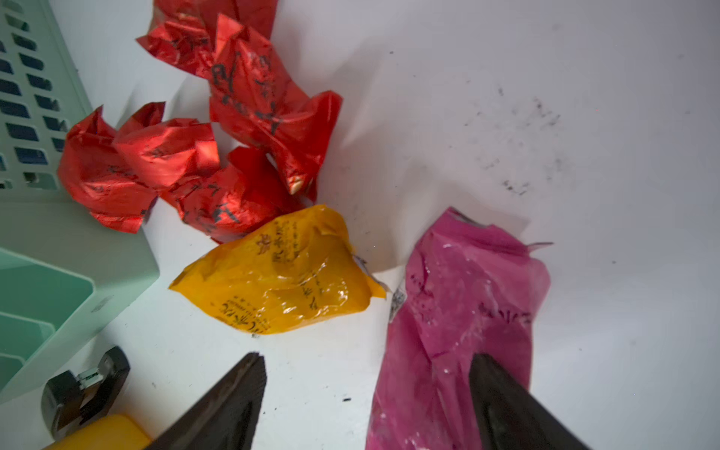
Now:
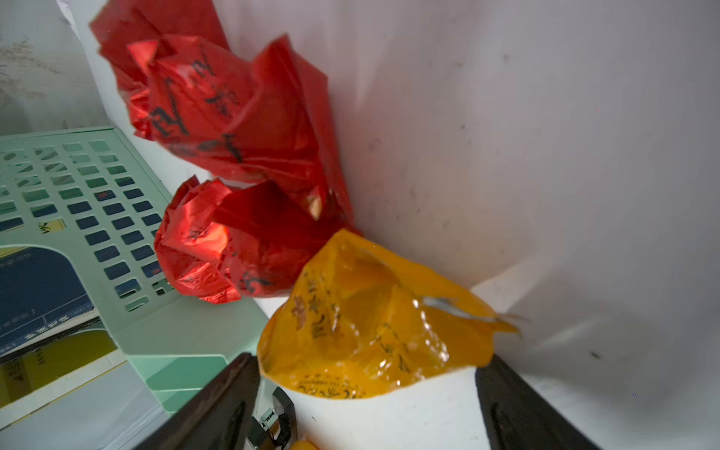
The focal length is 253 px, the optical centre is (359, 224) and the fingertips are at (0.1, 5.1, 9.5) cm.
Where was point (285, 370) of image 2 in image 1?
[230, 282]
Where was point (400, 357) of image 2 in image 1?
[314, 298]
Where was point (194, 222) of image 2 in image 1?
[165, 144]
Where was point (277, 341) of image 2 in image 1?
[233, 259]
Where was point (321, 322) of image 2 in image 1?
[280, 254]
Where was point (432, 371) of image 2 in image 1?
[332, 310]
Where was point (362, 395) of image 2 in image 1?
[264, 330]
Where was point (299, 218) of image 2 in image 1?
[276, 187]
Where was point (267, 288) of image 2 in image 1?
[231, 222]
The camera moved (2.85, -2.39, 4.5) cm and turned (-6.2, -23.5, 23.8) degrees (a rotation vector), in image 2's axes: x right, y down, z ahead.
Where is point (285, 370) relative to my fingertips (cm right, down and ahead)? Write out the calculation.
In image 1: (230, 282)
Lens distortion: small
Corrected for the turn = (230, 282) rotated by (6.2, 23.5, -23.8) degrees = (367, 272)
Disparity in y = 272 - 370 = -98 px
Pixels from centre = 272 - 224 = 48 px
Depth = (focal length × move down - pixels from centre × move ahead) / disparity = (253 × (-2.39) - 48 × 4.5) / (-98) = (-604.67 - 216) / (-98) = -820.67 / (-98) = 8.4 cm
Right of the camera ≈ -2.4 cm
Down from the camera ≈ 4.5 cm
Offset = (right, down, depth) - fingertips = (-2.4, 4.5, 8.4) - (0.1, 5.1, 9.5) = (-2.5, -0.6, -1.1) cm
Between the fingers? maybe
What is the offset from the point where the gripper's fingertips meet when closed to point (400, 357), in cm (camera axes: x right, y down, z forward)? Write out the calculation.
In image 1: (314, 298)
Lens distortion: small
Corrected for the turn = (314, 298) rotated by (6.2, 23.5, -23.8) degrees = (445, 262)
Disparity in y = 262 - 357 = -95 px
Pixels from centre = 262 - 224 = 38 px
Depth = (focal length × move down - pixels from centre × move ahead) / disparity = (253 × (-2.39) - 38 × 4.5) / (-95) = (-604.67 - 171) / (-95) = -775.67 / (-95) = 8.2 cm
Right of the camera ≈ 1.3 cm
Down from the camera ≈ 4.0 cm
Offset = (right, down, depth) - fingertips = (1.3, 4.0, 8.2) - (0.1, 5.1, 9.5) = (1.2, -1.1, -1.3) cm
Between the fingers? maybe
